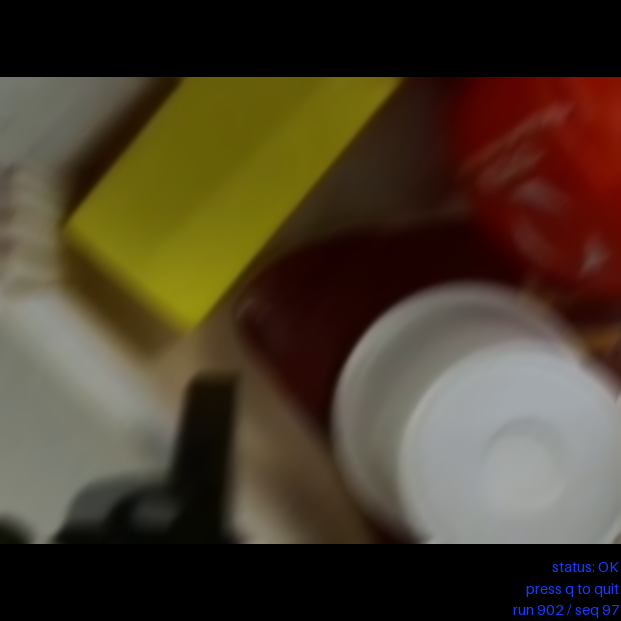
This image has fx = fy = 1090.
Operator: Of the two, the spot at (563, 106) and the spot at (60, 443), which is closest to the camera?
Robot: the spot at (563, 106)
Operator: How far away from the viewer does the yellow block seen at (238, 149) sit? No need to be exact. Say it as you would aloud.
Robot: one hundred ninety-one millimetres
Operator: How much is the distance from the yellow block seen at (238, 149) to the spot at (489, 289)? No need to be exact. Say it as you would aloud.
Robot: fifty-five millimetres
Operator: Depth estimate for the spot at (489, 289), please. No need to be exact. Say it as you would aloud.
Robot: two hundred eight millimetres
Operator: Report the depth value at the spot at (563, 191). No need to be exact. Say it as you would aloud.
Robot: one hundred eighty-one millimetres
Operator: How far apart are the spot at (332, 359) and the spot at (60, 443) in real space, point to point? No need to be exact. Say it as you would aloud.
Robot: sixty-one millimetres
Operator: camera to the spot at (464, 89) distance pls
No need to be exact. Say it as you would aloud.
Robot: one hundred ninety-eight millimetres
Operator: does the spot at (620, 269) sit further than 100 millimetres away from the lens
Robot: yes
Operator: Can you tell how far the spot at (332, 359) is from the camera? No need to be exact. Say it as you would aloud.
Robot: two hundred thirteen millimetres
